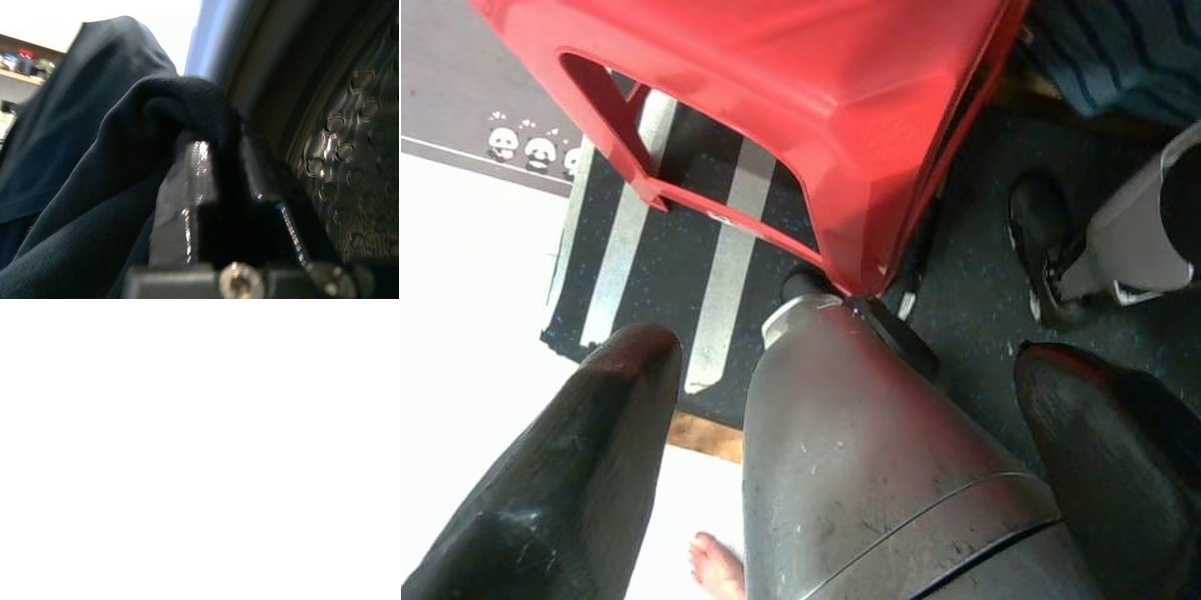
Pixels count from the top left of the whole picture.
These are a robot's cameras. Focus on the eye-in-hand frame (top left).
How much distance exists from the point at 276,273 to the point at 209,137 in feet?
0.13

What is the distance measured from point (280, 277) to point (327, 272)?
0.01 m

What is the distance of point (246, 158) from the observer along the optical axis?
6.2 centimetres

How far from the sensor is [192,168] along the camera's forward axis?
0.06 metres

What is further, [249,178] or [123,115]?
[123,115]

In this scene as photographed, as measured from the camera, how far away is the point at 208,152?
63 mm

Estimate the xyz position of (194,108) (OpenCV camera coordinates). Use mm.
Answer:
(-1, -11, 72)

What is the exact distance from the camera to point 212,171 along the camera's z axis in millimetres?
61

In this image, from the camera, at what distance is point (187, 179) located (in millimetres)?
60

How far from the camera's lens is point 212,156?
0.208ft

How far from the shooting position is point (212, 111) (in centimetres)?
7.0

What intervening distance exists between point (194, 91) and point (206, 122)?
0.01 meters

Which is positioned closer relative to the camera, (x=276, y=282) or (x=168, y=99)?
(x=276, y=282)

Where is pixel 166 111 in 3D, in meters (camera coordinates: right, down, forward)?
(-0.010, -0.011, 0.082)

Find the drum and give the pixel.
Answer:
[350, 150]

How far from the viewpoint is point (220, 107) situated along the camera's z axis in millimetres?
70
